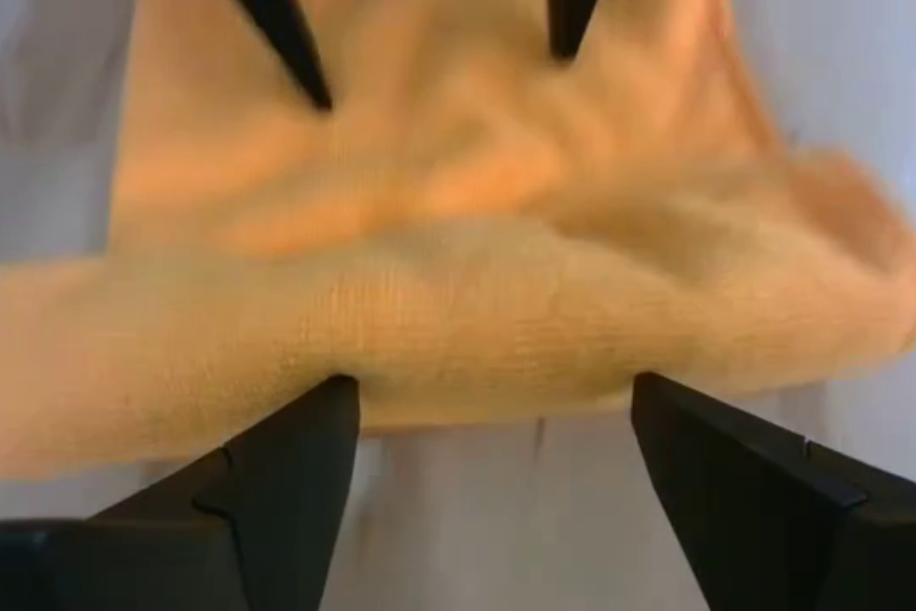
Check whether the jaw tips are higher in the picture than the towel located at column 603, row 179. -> No.
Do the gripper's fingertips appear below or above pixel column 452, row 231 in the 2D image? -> In the 2D image, the gripper's fingertips are below pixel column 452, row 231.
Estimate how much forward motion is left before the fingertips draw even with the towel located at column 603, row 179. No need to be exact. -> The towel located at column 603, row 179: 6 centimetres.
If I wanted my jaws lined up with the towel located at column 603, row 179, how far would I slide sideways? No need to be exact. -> Just about 3 centimetres right.
